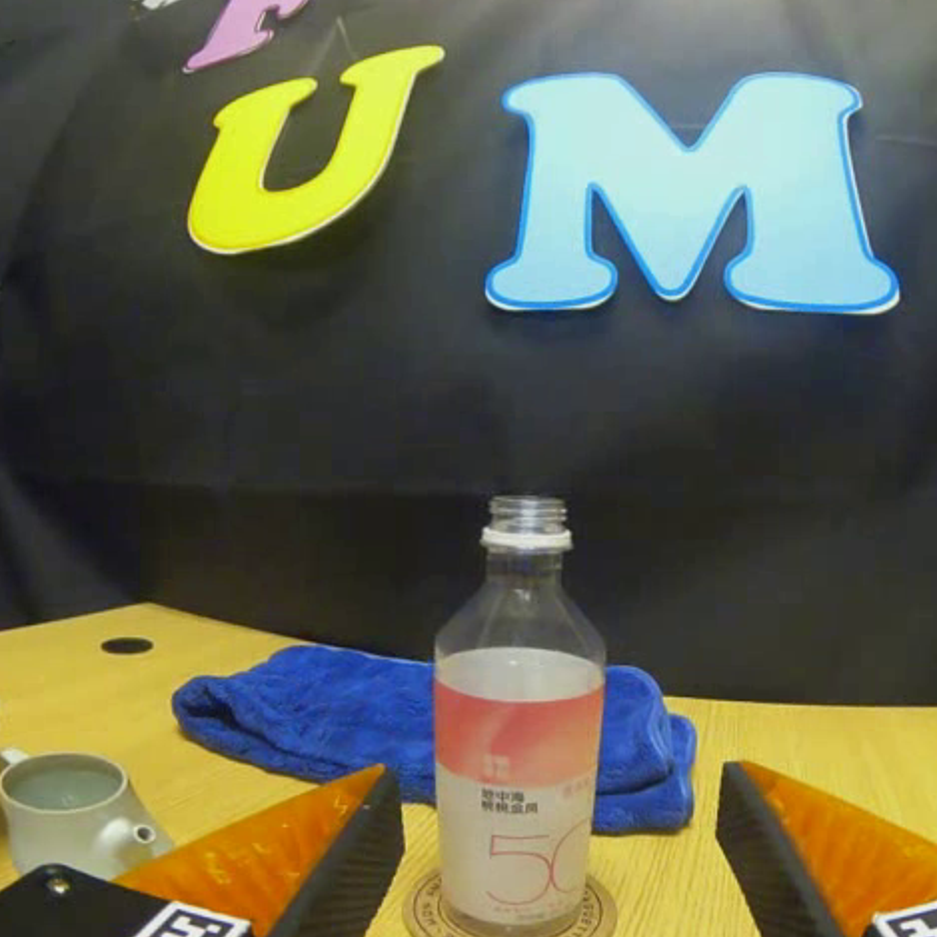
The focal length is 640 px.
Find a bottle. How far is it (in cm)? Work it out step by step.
Position in the image: (516, 654)
Edges: (434, 718), (600, 718)
Apparent span = 600 - 434 = 166 px
True span: about 5.2 cm
Distance = focal length * true span / apparent span = 640 * 5.2 / 166 = 20.0 cm
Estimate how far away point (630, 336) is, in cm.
51.3
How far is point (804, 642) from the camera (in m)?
0.488
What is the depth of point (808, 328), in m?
0.477
